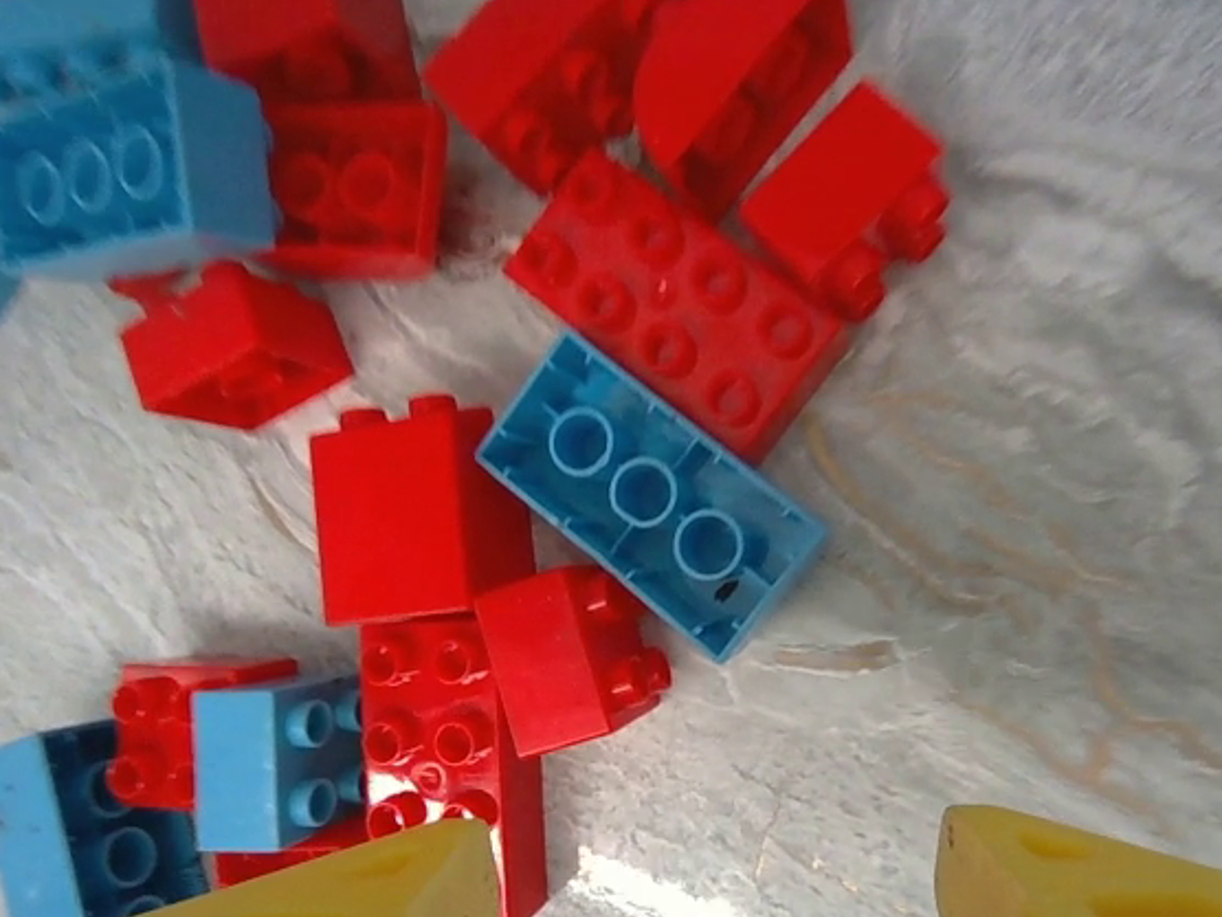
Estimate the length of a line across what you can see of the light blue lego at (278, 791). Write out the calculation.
Actual span ≈ 3.3 cm
Endpoints: (276, 683), (280, 850)
Span in the image = √((280 - 276)² + (850 - 683)²) = 167 px
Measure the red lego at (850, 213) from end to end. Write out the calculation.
Actual span ≈ 3.2 cm
Endpoints: (793, 271), (930, 134)
Span in the image = √((930 - 793)² + (271 - 134)²) = 194 px
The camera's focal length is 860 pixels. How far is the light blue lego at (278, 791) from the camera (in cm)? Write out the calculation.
Depth = focal length × actual span / span in the image = 860 × 3.3 / 167 = 17.0 cm
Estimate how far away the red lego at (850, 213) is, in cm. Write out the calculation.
Depth = focal length × actual span / span in the image = 860 × 3.2 / 194 = 14.2 cm
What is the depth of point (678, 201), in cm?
16.8
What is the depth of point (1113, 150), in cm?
16.6
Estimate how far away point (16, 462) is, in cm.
22.5
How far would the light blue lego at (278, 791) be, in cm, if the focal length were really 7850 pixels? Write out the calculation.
Depth = focal length × actual span / span in the image = 7850 × 3.3 / 167 = 155.1 cm
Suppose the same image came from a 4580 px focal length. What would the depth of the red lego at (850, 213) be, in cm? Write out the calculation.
Depth = focal length × actual span / span in the image = 4580 × 3.2 / 194 = 75.5 cm
